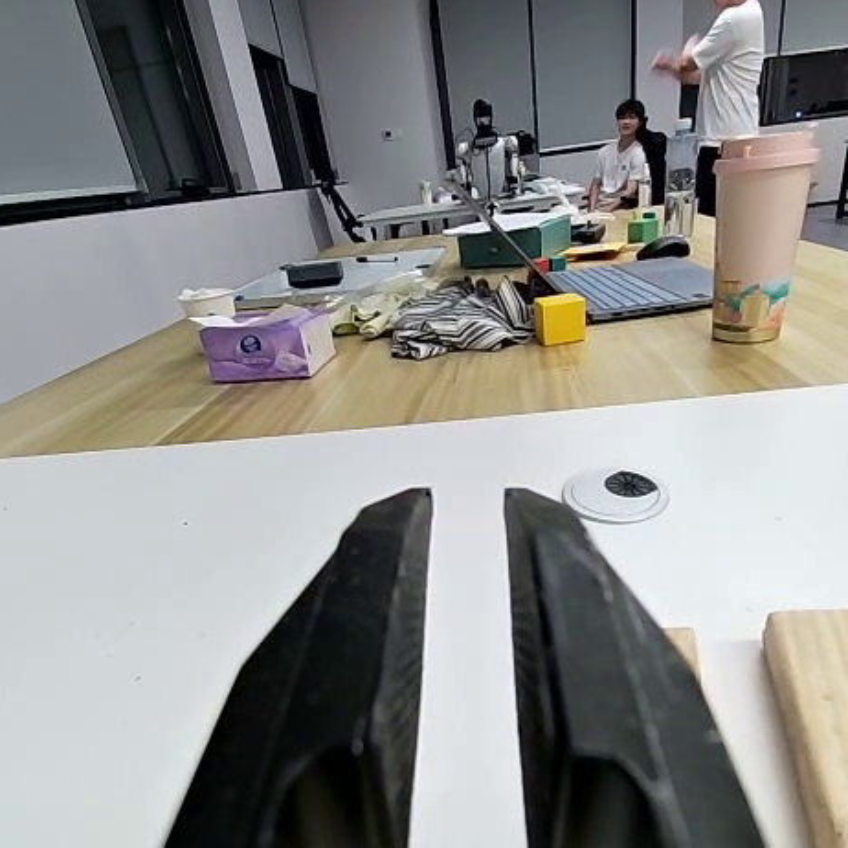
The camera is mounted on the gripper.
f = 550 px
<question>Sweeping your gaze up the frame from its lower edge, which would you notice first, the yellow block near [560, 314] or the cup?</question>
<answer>the yellow block</answer>
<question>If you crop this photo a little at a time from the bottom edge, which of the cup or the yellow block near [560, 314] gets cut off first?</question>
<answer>the yellow block</answer>
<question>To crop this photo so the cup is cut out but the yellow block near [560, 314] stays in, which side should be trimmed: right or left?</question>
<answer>right</answer>
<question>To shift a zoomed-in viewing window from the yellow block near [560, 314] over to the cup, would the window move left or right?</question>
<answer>right</answer>
